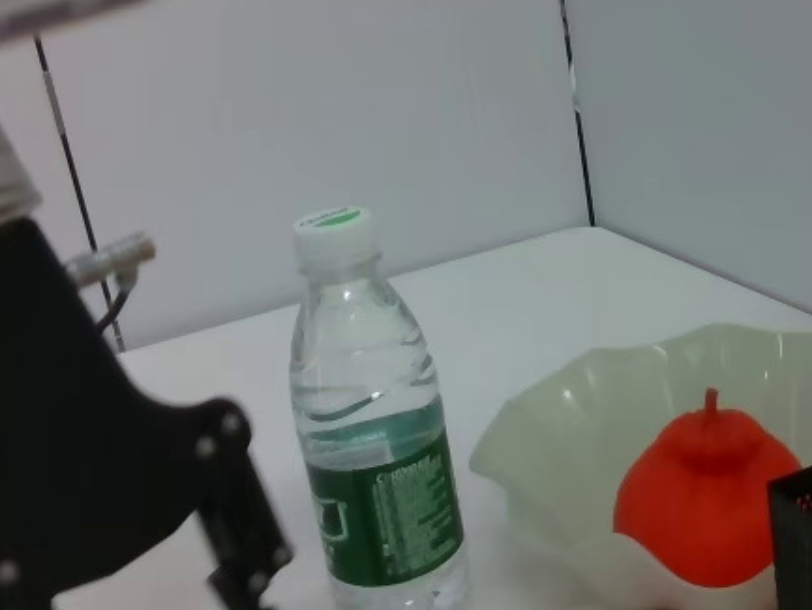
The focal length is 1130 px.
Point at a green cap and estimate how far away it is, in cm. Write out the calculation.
Location: (338, 244)
Edges: (294, 242), (376, 234)
Span in the image = √((376 - 294)² + (242 - 234)²) = 82 px
Real span ≈ 3.1 cm
Depth = focal length · real span / span in the image = 1130 · 3.1 / 82 = 42.7 cm
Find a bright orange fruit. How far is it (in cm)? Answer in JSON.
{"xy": [706, 500], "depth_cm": 45.1}
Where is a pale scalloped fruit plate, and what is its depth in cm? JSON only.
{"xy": [580, 428], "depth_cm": 57.1}
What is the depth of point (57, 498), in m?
0.291
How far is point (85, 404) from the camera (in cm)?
29.4
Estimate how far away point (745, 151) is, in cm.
76.7
